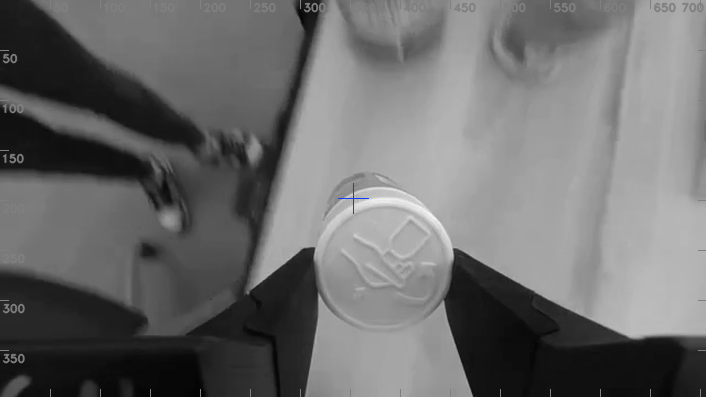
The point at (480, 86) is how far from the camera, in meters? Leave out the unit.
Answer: 0.24
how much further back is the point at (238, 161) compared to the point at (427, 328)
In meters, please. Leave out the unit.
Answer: 1.05
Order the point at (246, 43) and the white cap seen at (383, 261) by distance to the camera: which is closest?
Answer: white cap seen at (383, 261)
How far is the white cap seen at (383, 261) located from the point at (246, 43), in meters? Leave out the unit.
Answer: 1.50
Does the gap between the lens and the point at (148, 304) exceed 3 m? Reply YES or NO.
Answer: NO.
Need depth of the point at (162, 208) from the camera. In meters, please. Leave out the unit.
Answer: 1.25
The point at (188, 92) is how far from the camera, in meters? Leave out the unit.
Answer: 1.40
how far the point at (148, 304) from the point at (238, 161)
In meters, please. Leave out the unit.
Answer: 0.60
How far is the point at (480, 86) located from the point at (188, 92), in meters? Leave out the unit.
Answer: 1.42
